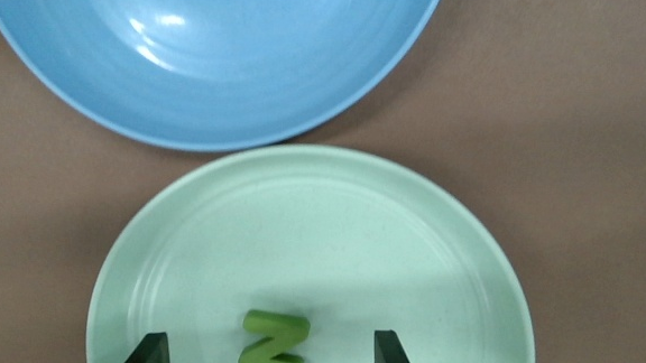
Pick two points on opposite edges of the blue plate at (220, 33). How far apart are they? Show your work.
Real span ≈ 16.8 cm
Edges: (3, 33), (418, 33)
Apparent span = 418 - 3 = 415 px
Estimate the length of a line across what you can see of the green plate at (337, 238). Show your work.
Real span ≈ 18.7 cm
Edges: (92, 299), (524, 299)
Apparent span = 524 - 92 = 432 px
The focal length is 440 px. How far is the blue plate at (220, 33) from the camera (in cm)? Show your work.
Depth = focal length × real span / apparent span = 440 × 16.8 / 415 = 17.8 cm
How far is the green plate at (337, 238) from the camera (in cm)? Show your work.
Depth = focal length × real span / apparent span = 440 × 18.7 / 432 = 19.0 cm
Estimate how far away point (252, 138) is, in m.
0.178
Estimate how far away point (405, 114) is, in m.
0.198
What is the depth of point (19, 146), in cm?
21.5
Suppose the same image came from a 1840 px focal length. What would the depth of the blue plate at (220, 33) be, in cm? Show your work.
Depth = focal length × real span / apparent span = 1840 × 16.8 / 415 = 74.5 cm
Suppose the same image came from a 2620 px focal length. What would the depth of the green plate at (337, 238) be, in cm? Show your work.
Depth = focal length × real span / apparent span = 2620 × 18.7 / 432 = 113.4 cm
